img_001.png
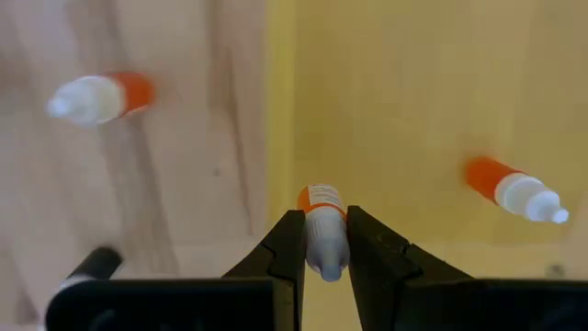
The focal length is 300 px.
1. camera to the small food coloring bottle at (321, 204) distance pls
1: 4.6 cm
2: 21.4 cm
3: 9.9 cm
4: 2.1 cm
3
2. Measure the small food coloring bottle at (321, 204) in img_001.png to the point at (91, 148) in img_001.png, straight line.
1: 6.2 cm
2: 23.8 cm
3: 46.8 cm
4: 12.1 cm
4
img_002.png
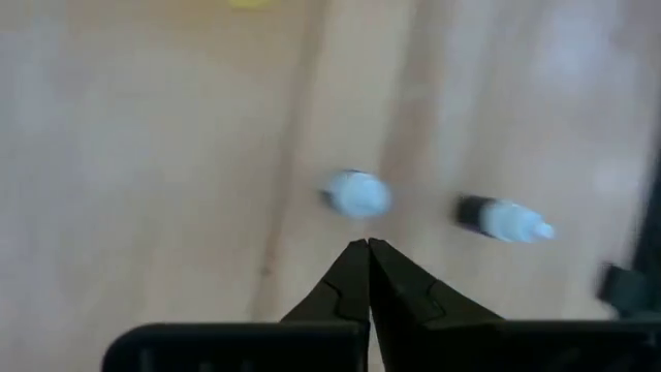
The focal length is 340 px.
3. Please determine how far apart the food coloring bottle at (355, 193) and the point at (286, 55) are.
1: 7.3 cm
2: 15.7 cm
1
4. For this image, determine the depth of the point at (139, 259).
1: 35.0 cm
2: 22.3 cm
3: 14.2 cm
3
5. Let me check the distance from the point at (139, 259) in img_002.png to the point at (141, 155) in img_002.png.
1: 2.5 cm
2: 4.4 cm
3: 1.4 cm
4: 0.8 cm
2
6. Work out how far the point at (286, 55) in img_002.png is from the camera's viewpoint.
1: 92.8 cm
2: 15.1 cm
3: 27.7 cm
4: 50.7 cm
2
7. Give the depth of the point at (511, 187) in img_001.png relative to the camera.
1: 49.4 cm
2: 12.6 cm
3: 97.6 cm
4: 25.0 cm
2
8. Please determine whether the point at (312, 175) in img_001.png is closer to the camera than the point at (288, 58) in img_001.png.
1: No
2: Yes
1
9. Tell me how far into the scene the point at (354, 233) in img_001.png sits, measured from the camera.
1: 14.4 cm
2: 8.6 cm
2
